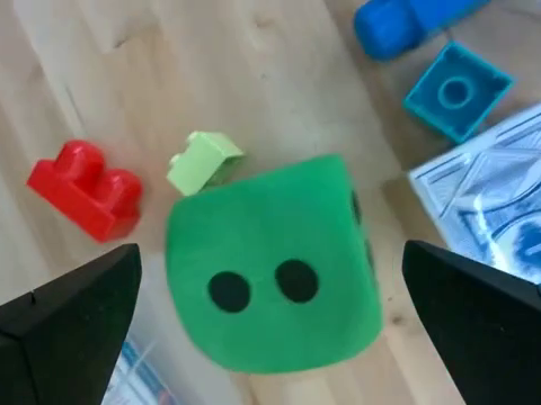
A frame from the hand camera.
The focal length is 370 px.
Should the gripper move right or left so that it ends up farther from the red block at 94,192? Answer in JSON. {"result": "right"}
Would getting the red block at 94,192 to the green die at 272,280 involve moving it closer to the camera or farther from the camera? Answer in JSON. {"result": "closer"}
With the pale green block at 201,167 as the fixed target, is the green die moved down or up in the image? Answer in JSON. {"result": "up"}
Could you check whether the pale green block at 201,167 is right or left of the gripper in this image? Answer in JSON. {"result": "left"}
